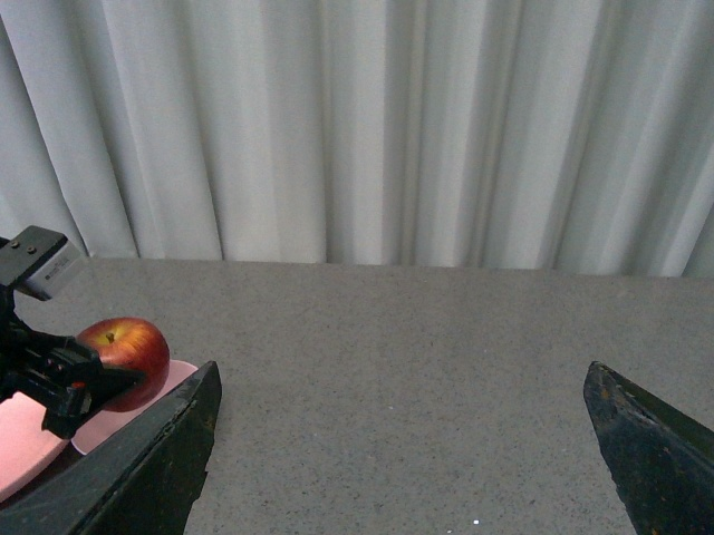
Input: How far are the tips of the gripper jaws from the apple? No need to be exact. Reply in plain English.
Output: That's about 321 millimeters.
